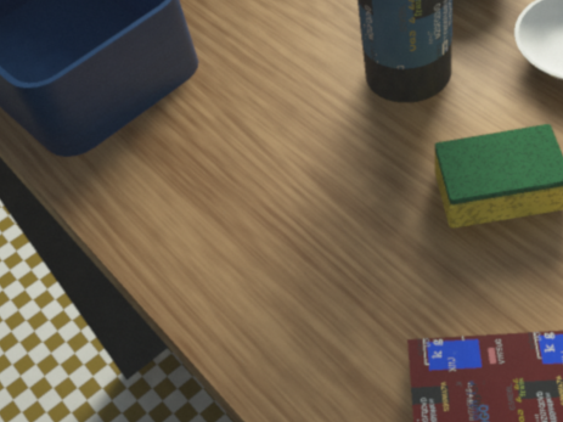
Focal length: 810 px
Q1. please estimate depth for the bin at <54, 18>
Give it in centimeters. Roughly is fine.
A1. 83cm.

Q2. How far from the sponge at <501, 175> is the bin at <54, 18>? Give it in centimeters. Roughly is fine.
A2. 49cm.

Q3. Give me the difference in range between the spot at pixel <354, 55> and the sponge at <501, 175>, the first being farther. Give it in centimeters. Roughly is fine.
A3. 15cm.

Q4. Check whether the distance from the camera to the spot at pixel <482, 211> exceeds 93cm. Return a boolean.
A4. False

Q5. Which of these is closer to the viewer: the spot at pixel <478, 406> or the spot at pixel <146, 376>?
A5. The spot at pixel <478, 406>.

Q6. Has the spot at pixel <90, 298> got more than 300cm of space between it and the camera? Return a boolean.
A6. False

